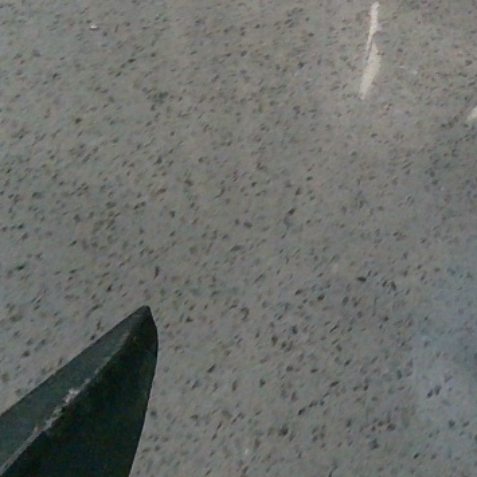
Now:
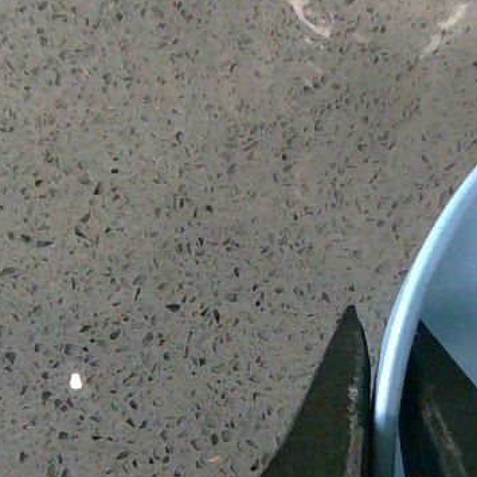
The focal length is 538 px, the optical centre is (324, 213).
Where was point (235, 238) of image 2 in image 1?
[403, 230]
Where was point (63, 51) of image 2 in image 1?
[263, 88]
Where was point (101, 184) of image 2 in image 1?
[302, 187]
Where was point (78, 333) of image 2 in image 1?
[297, 293]
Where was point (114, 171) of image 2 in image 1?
[311, 178]
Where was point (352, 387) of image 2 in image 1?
on the gripper
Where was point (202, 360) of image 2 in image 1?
[387, 316]
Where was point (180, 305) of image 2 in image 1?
[368, 276]
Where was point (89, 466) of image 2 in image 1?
[314, 387]
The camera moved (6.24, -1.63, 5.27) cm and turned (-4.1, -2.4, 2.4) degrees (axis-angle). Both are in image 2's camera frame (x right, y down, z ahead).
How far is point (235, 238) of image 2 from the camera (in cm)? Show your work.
Same point in image 1: (403, 230)
Lens distortion: small
Without the rotation = (403, 230) rotated by (4.1, 2.4, -2.4) degrees = (426, 188)
Shift in x = 426 - 235 = 191 px
Pixels from centre = 426 - 324 = 102 px
Depth = (focal length × move right - pixels from centre × move ahead) / shift = (538 × 6.24 - 102 × 5.27) / 191 = (3357.12 - 537.54) / 191 = 2819.58 / 191 = 14.8 cm
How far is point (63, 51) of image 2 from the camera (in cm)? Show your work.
Same point in image 1: (263, 88)
Lens distortion: small
Without the rotation = (263, 88) rotated by (4.1, 2.4, -2.4) degrees = (279, 50)
Shift in x = 279 - 63 = 216 px
Pixels from centre = 279 - 324 = -45 px
Depth = (focal length × move right - pixels from centre × move ahead) / shift = (538 × 6.24 - (-45) × 5.27) / 216 = (3357.12 - (-237.15)) / 216 = 3594.27 / 216 = 16.6 cm
